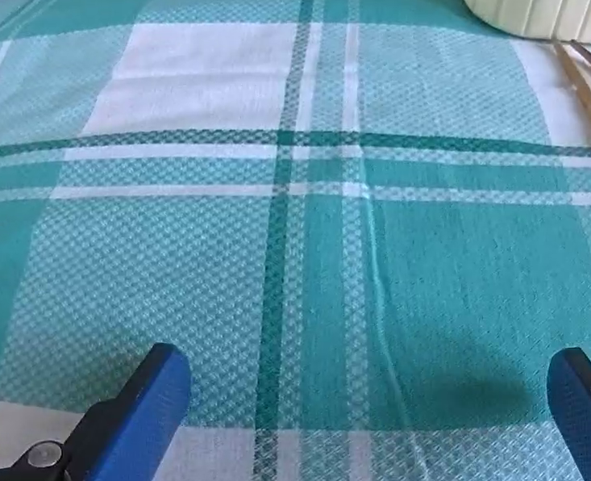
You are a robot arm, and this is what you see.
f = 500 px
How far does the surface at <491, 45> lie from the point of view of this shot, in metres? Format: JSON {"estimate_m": 0.199}
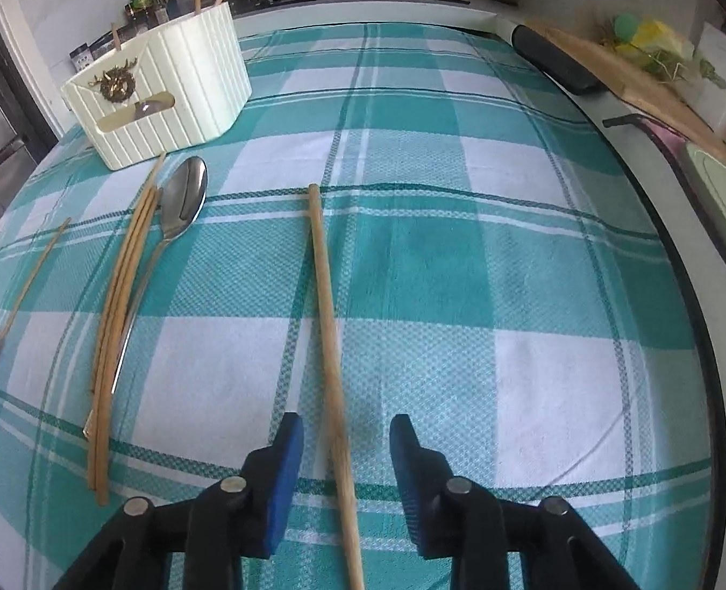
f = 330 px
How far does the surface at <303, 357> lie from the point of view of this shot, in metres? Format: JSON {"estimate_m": 0.151}
